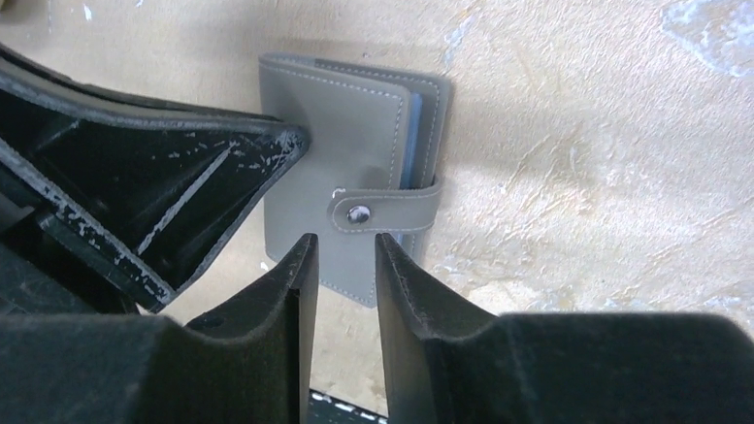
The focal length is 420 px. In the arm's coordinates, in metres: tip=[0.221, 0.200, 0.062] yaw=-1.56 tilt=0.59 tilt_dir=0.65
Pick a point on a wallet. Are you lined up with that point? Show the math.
Wallet: pixel (358, 191)
Where the gripper would land: (372, 207)
Gap right in the image ≈ -0.006 m
Gap up in the image ≈ 0.007 m
Image right, in the arm's axes = (cos(yaw), sin(yaw)) = (cos(-1.56), sin(-1.56)) = (0.011, -1.000)
Image up, in the arm's axes = (-sin(yaw), cos(yaw)) = (1.000, 0.011)
Move = gap right × image right + gap up × image up = -0.006 × (0.011, -1.000) + 0.007 × (1.000, 0.011) = (0.007, 0.006) m
New position = tip + move = (0.221, 0.200) + (0.007, 0.006) = (0.228, 0.206) m
Length of the move = √(0.007² + 0.006²) = 0.009 m
Lined up (within 0.02 m)? 0.009 < 0.02, so yes
